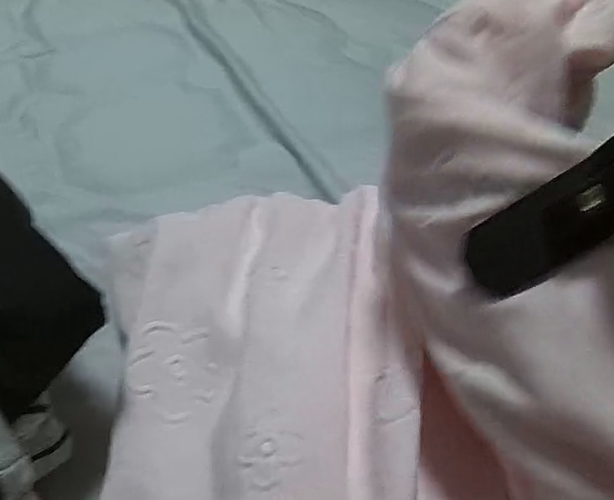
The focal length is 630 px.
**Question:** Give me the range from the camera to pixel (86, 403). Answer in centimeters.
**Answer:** 26.6

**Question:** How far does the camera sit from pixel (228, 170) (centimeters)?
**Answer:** 38.3

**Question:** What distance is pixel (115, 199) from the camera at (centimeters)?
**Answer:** 35.7

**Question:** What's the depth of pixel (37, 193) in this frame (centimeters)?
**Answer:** 35.8

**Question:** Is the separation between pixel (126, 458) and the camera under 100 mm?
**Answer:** No.

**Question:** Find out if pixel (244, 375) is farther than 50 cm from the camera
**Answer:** No.

